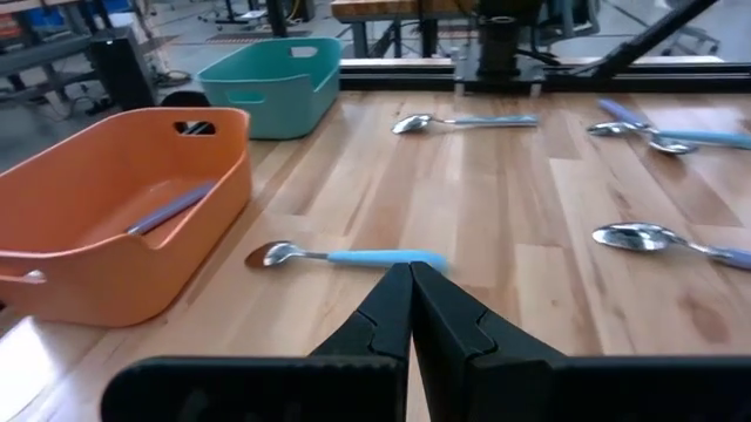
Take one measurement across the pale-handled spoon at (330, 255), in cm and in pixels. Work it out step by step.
Physical span ≈ 15.4 cm
Edges: (250, 253), (445, 258)
Apparent span = sqrt((445 - 250)^2 + (258 - 253)^2) = 195 px
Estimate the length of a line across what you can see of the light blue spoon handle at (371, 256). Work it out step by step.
Physical span ≈ 8.7 cm
Edges: (329, 253), (446, 262)
Apparent span = sqrt((446 - 329)^2 + (262 - 253)^2) = 117 px
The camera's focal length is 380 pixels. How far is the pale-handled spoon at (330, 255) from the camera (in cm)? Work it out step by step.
Depth = focal length * physical span / apparent span = 380 * 15.4 / 195 = 30.0 cm
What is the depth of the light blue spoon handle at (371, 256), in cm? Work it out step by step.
Depth = focal length * physical span / apparent span = 380 * 8.7 / 117 = 28.3 cm
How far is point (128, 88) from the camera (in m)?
3.00
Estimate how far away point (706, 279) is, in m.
0.25
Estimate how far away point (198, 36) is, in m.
4.75
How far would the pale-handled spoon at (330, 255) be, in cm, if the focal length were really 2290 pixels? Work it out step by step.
Depth = focal length * physical span / apparent span = 2290 * 15.4 / 195 = 180.9 cm
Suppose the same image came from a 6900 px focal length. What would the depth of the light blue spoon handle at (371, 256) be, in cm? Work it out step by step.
Depth = focal length * physical span / apparent span = 6900 * 8.7 / 117 = 513.1 cm
